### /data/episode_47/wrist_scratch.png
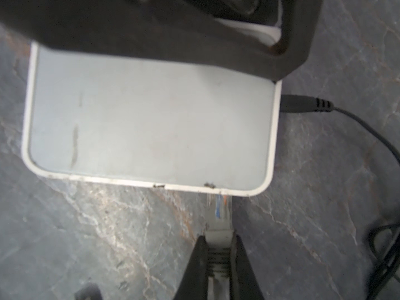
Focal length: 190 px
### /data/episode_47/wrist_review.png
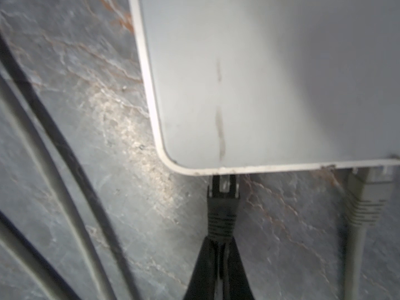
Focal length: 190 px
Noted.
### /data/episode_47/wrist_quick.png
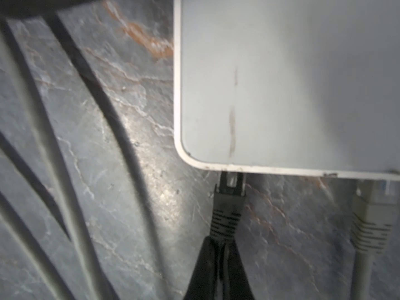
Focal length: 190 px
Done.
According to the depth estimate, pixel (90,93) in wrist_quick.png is 0.095 metres from the camera.
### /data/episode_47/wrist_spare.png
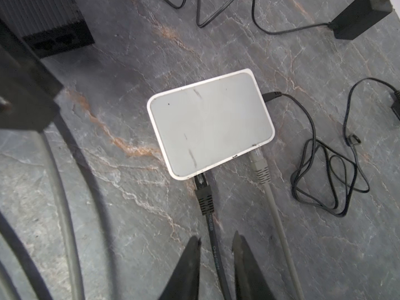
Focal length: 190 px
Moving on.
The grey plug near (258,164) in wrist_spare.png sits 0.174 metres from the camera.
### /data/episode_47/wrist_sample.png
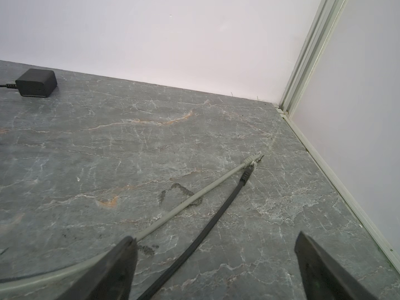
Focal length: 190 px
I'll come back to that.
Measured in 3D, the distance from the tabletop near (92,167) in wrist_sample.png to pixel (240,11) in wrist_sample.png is 0.405 metres.
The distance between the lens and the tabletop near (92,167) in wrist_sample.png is 0.239 metres.
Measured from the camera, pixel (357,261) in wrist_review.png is 0.091 metres away.
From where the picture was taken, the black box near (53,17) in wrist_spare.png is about 0.143 metres away.
